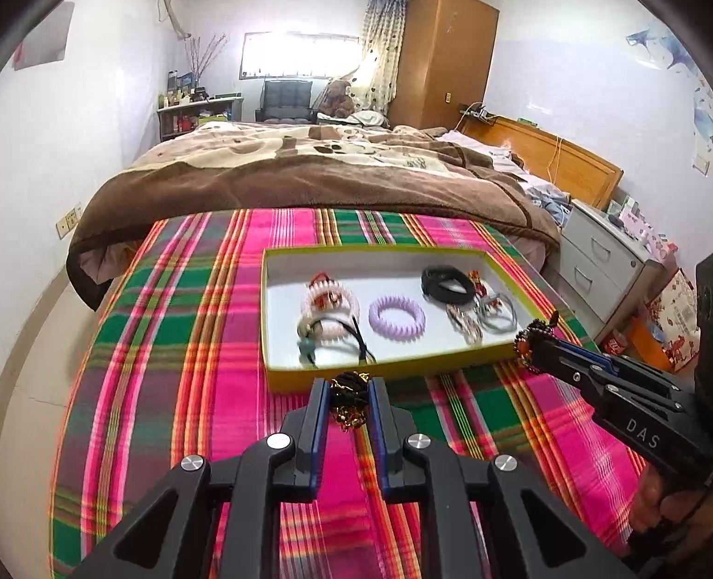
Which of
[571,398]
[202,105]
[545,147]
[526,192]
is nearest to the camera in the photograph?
[571,398]

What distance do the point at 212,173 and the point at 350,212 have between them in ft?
1.617

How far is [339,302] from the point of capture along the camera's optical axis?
0.900ft

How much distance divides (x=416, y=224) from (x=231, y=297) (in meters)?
0.314

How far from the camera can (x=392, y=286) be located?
1.013ft

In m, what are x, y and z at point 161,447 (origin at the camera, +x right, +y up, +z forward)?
(-0.133, -0.104, 0.137)

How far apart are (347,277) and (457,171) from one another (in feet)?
3.661

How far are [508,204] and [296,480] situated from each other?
42.58 inches

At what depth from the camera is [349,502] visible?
0.452 ft

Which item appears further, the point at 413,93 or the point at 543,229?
the point at 413,93

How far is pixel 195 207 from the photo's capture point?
602 mm

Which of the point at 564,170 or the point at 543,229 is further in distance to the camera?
the point at 564,170

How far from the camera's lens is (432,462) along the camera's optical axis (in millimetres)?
64

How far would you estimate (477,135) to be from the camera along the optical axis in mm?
1891

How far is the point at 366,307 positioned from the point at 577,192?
155.7cm

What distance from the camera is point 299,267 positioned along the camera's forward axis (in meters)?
0.296

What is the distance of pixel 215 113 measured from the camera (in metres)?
1.986

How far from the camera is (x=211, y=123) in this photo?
138.7 cm

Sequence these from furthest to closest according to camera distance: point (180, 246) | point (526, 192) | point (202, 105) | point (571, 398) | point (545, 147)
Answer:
point (202, 105) > point (545, 147) > point (526, 192) > point (180, 246) > point (571, 398)

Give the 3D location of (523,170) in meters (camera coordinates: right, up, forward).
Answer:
(0.992, 0.730, 1.387)

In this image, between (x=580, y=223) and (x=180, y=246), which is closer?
(x=180, y=246)

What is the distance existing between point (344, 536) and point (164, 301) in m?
0.262

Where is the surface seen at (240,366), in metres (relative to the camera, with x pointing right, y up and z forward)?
(-0.091, -0.059, 0.204)
